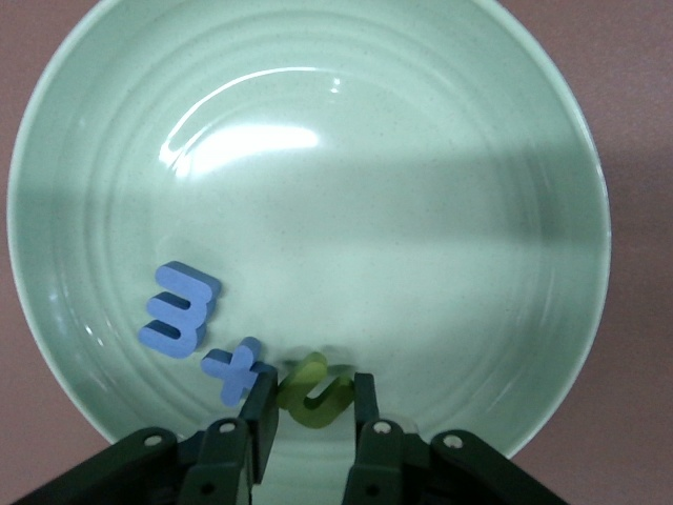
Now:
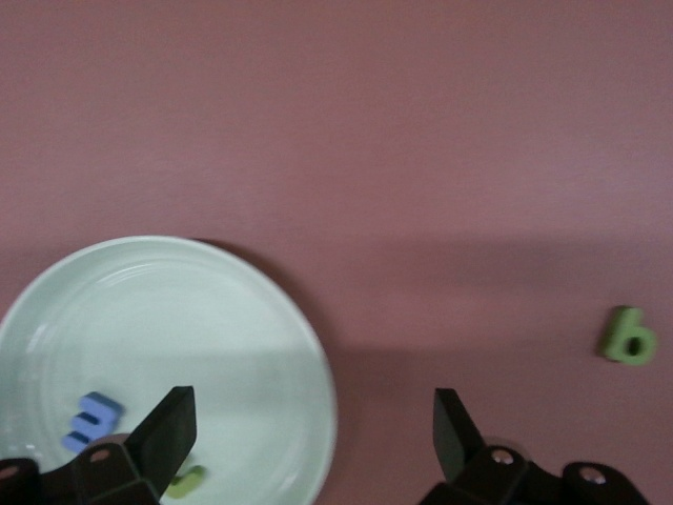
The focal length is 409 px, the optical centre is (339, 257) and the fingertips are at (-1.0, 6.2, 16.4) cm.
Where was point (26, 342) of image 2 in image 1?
[64, 175]
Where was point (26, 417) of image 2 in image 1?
[79, 284]
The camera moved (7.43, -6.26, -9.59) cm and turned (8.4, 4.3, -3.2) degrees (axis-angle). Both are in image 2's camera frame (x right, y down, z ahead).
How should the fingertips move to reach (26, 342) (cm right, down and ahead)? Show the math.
In image 1: (64, 175)
Lens distortion: small
With the camera's turn undone = (64, 175) rotated by (-8.4, -4.3, 3.2) degrees = (27, 217)
Disparity in y = 217 − 342 = -125 px
Pixels from centre = 217 − 257 = -40 px
Depth = (focal length × move down − pixels from centre × move ahead) ÷ disparity = (409 × (-6.26) − (-40) × (-9.59)) ÷ (-125) = (-2560.34 − 383.6) ÷ (-125) = -2943.94 ÷ (-125) = 23.6 cm
Right of the camera ≈ -18.3 cm
Down from the camera ≈ 5.0 cm
Offset = (right, down, depth) − fingertips = (-18.3, 5.0, 23.6) − (-1.0, 6.2, 16.4) = (-17.3, -1.2, 7.2) cm
Between the fingers? no
